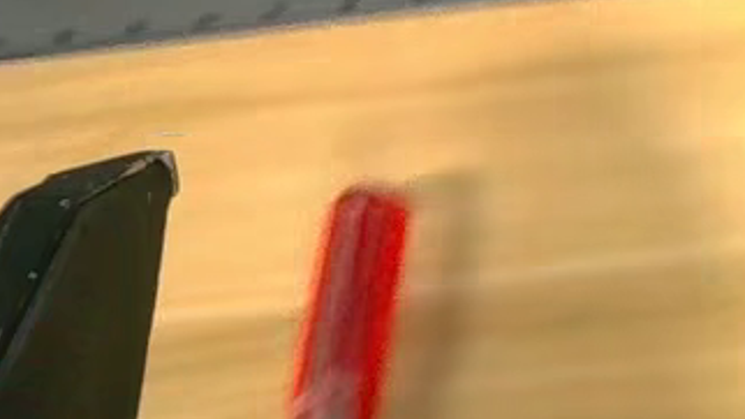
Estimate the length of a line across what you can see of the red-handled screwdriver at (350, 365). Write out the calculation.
True size ≈ 2.1 cm
Edge pixels: (297, 357), (386, 371)
Apparent size = √((386 − 297)² + (371 − 357)²) = 90 px
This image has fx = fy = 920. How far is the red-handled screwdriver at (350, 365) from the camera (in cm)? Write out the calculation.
Distance from the camera = focal length × true size / apparent size = 920 × 2.1 / 90 = 21.5 cm
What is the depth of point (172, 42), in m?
0.306
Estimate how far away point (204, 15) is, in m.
0.299
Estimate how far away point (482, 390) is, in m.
0.210
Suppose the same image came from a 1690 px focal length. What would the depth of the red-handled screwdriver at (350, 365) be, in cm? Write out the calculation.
Distance from the camera = focal length × true size / apparent size = 1690 × 2.1 / 90 = 39.4 cm
